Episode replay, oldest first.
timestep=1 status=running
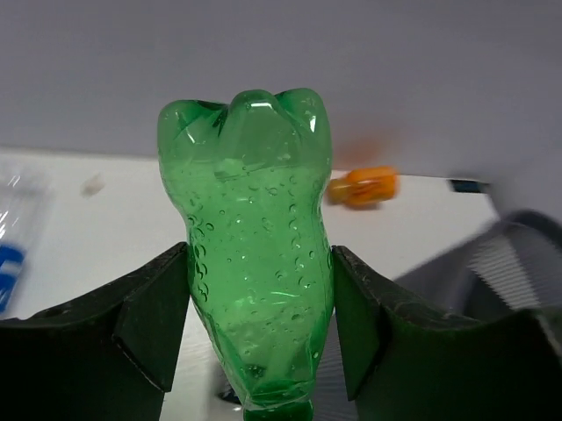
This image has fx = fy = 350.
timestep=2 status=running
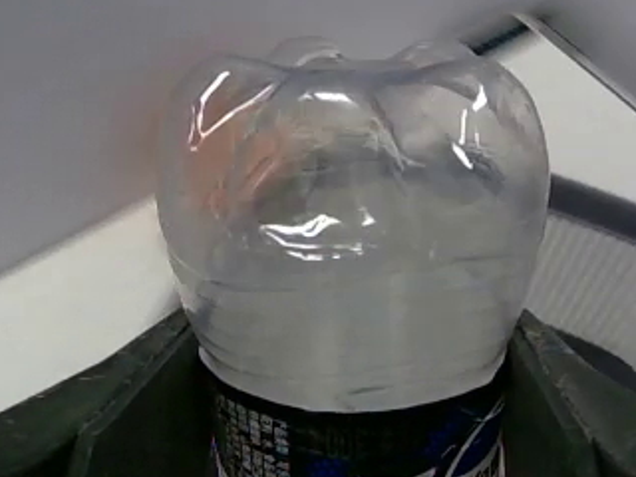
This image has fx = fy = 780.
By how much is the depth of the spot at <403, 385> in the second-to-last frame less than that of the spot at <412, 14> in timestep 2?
643 mm
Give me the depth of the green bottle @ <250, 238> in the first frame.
roughly 123 mm
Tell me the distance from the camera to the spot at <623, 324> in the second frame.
roughly 370 mm
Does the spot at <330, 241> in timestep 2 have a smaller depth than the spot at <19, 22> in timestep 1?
yes
